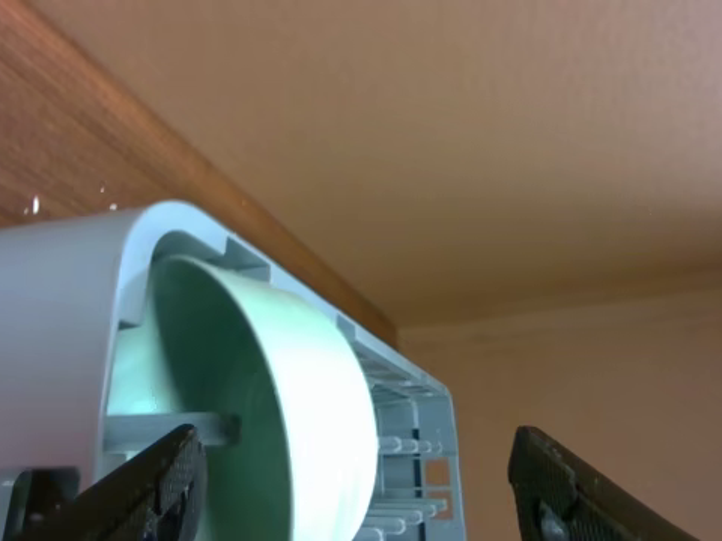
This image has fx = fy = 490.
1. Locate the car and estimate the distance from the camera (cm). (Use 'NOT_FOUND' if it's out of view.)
NOT_FOUND
2. I want to know how far the pale green-white bowl at pixel (288,392) is from the camera. In cm, please. (Use 'NOT_FOUND' if it's out of view.)
11.4 cm.
3. Estimate the true distance between the spot at pixel (175,69) and the spot at pixel (453,511). In cm, please.
47.5 cm.
4. More than 60 cm between the camera and the spot at pixel (217,57)? Answer yes or no.
No.
